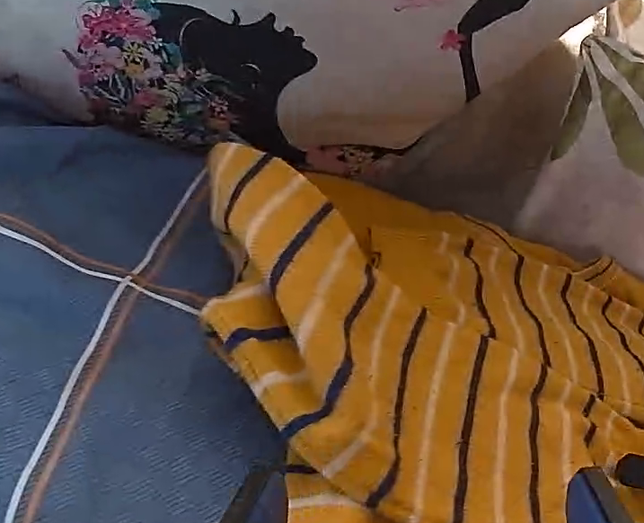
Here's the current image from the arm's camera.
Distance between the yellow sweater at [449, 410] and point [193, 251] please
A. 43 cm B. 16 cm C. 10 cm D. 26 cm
B.
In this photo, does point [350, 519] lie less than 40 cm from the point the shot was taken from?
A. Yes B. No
A.
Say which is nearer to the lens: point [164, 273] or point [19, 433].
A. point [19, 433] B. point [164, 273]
A.
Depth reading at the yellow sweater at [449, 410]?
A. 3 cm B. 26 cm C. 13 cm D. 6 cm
B.
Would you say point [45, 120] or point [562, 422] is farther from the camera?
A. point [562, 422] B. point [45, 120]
B.
